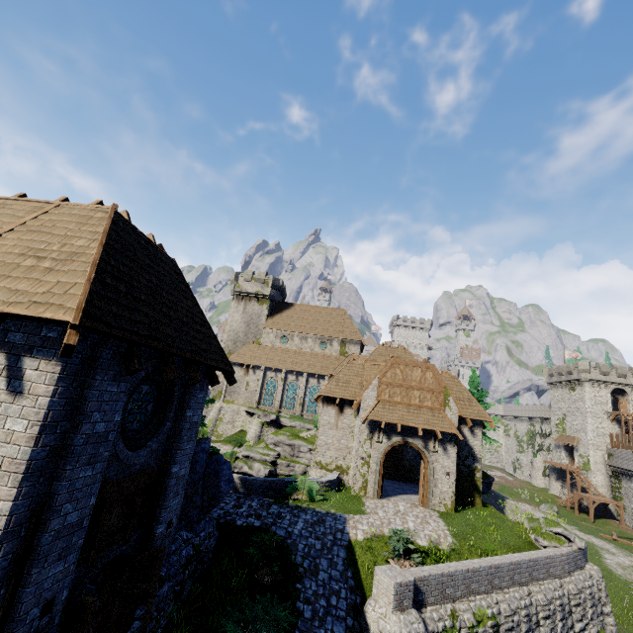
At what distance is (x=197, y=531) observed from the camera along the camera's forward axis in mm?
10789

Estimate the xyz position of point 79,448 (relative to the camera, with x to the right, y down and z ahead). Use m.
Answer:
(-4.07, 2.27, 5.44)

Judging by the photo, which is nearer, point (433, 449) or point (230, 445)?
point (433, 449)

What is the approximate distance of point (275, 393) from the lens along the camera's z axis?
141 feet

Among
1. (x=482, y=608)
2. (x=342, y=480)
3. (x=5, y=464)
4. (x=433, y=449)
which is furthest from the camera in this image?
(x=342, y=480)

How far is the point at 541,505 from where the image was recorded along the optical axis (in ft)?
158

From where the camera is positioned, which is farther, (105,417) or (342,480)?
(342,480)

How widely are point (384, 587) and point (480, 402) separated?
85.1 feet

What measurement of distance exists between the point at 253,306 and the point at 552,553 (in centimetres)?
4278

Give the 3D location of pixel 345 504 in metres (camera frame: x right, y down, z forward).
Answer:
(1.66, 10.72, 18.00)

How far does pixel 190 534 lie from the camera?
1039cm

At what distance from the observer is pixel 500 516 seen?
20.7 metres

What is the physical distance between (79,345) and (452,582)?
1495 cm

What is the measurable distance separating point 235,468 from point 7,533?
2366cm

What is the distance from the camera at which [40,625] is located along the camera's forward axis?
5.11 meters

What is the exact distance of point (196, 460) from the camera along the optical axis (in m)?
11.8

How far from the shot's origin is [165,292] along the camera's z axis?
28.4 feet

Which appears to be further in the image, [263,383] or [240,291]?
[240,291]

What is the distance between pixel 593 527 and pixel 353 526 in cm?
4725

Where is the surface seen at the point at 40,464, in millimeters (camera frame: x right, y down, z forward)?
(-4336, 2320, 4965)

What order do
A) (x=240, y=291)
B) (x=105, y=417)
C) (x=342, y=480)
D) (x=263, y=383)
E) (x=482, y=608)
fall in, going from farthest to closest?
(x=240, y=291) → (x=263, y=383) → (x=342, y=480) → (x=482, y=608) → (x=105, y=417)

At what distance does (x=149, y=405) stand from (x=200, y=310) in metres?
3.69

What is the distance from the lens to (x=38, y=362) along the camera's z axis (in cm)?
517
